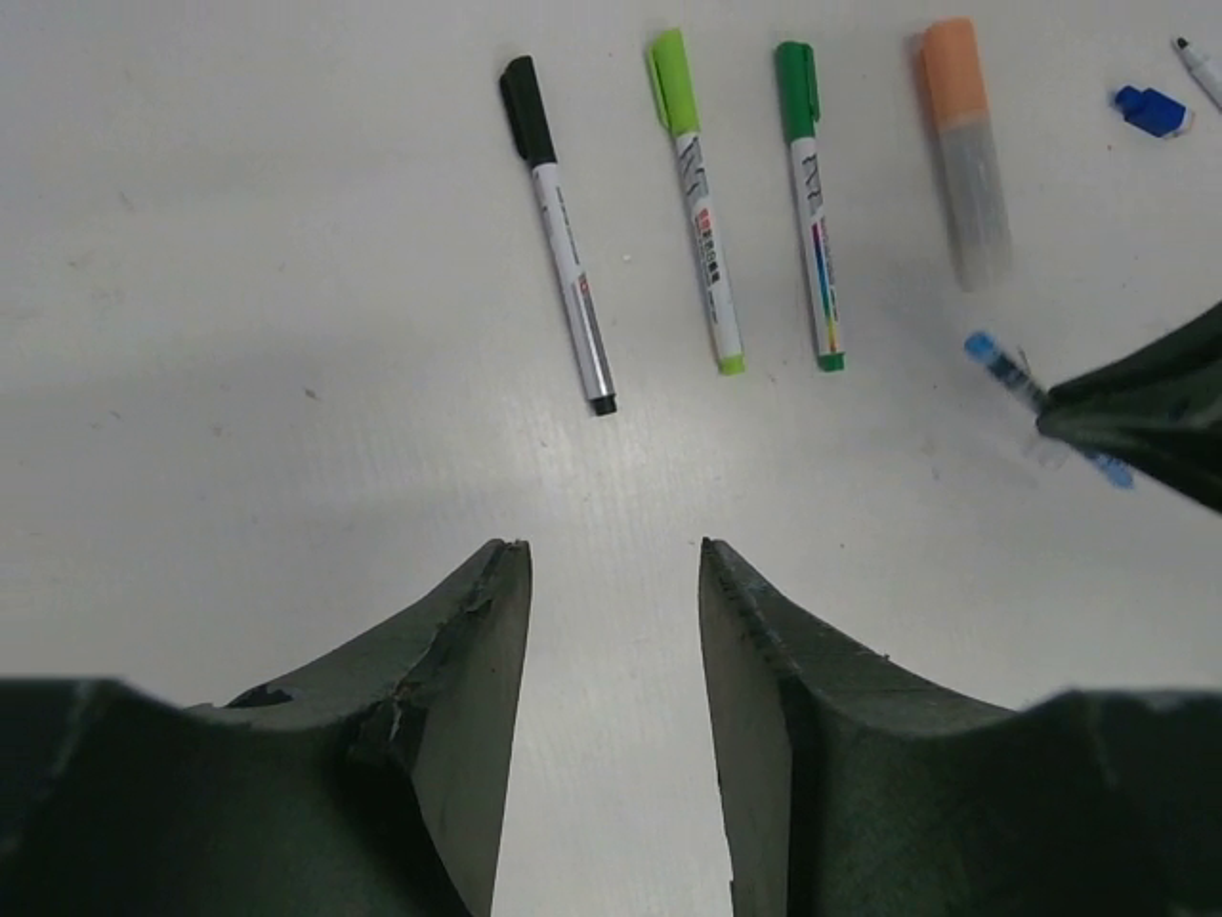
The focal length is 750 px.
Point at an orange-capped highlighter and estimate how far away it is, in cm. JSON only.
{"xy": [951, 58], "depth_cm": 32.4}
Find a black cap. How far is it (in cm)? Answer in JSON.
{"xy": [520, 85], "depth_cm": 28.6}
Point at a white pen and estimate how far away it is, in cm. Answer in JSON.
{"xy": [669, 58], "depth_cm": 30.1}
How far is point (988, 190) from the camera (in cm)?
33.2
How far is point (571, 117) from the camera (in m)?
0.300
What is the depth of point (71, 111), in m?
0.257
